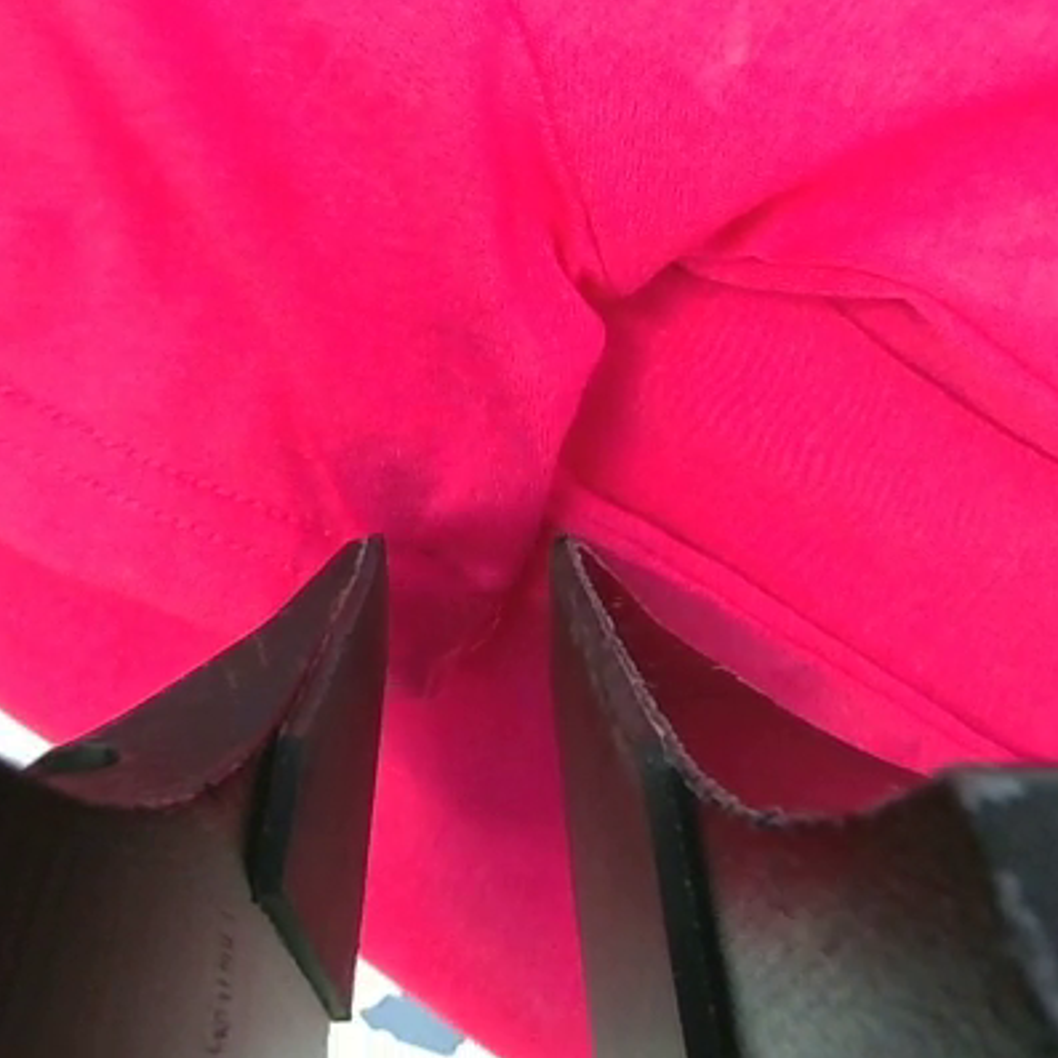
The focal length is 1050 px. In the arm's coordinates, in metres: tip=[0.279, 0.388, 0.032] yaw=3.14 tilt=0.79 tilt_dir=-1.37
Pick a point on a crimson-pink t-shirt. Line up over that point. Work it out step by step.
Crimson-pink t-shirt: at (142, 198)
Spot straight below the gripper: (470, 563)
Error right in the picture ≈ -0.049 m
Error up in the picture ≈ 0.054 m
Picture right, in the arm's axes = (cos(yaw), sin(yaw)) = (cos(3.14), sin(3.14)) = (-1.000, 0.002)
Picture up, in the arm's axes = (-sin(yaw), cos(yaw)) = (-0.002, -1.000)
Move = error right × picture right + error up × picture up = -0.049 × (-1.000, 0.002) + 0.054 × (-0.002, -1.000) = (0.049, -0.054) m
Goal = tip + move = (0.279, 0.388) + (0.049, -0.054) = (0.328, 0.334) m
Length of the move = √(0.049² + (-0.054)²) = 0.073 m
Already lined up (within 0.02 m)? 0.073 ≥ 0.02, so no
